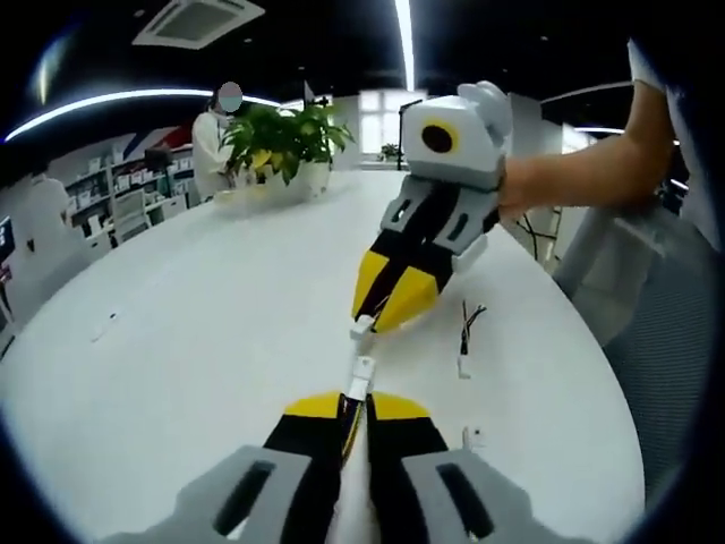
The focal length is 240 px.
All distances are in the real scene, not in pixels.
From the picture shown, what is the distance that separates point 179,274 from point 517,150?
556.4 centimetres

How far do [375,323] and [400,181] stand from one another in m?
1.016

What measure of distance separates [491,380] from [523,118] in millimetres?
5683

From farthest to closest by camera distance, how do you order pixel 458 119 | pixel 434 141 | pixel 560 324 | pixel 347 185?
1. pixel 347 185
2. pixel 560 324
3. pixel 434 141
4. pixel 458 119

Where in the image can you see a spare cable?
(467, 336)

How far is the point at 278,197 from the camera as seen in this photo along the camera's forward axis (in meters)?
0.616

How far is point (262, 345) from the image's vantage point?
18.1cm

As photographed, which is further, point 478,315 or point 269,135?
point 269,135

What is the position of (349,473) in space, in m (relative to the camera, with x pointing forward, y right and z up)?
(0.096, -0.005, -0.100)

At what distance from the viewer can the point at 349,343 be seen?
183 millimetres

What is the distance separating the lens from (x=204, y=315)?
0.699 feet

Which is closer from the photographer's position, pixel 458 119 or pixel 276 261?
pixel 458 119

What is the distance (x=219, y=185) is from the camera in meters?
1.133

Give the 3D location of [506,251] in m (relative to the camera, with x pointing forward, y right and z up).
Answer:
(0.336, 0.243, 0.051)

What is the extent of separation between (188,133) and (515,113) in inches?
300.01

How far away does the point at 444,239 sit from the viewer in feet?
0.503

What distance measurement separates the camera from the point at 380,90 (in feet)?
14.473

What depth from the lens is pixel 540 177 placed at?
172 mm
